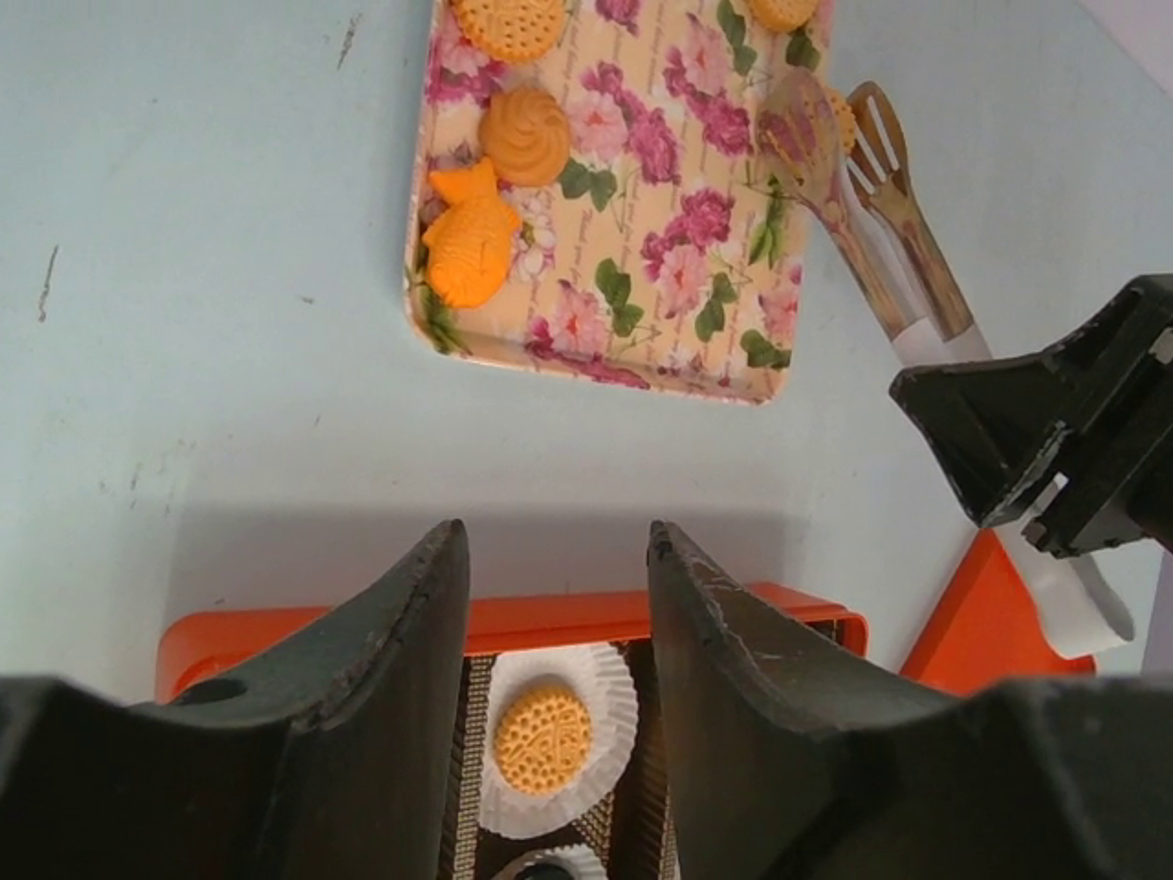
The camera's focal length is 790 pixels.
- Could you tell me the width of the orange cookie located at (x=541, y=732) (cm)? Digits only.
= 5
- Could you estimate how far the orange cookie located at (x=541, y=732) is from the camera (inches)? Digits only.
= 14
